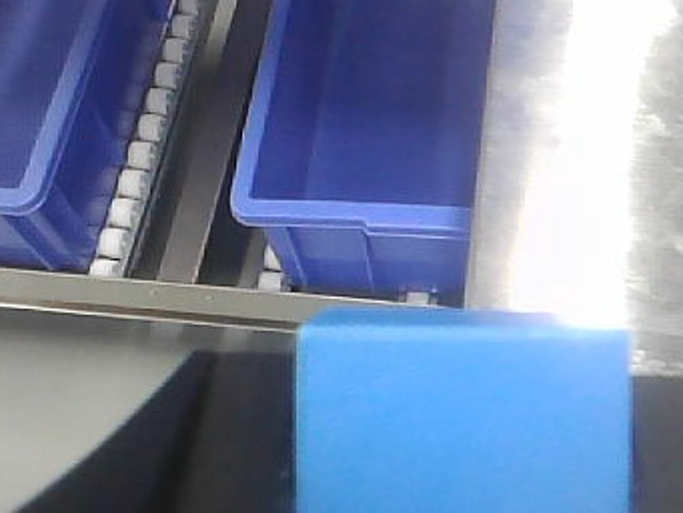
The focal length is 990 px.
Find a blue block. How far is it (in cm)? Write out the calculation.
Pixel: (467, 491)
Endpoints: (295, 489), (629, 489)
Apparent span = 629 - 295 = 334 px
Physical span ≈ 3.2 cm
Depth = focal length * physical span / apparent span = 990 * 3.2 / 334 = 9.5 cm
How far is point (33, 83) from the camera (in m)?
0.990
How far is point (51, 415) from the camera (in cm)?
101.6
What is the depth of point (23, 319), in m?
1.078
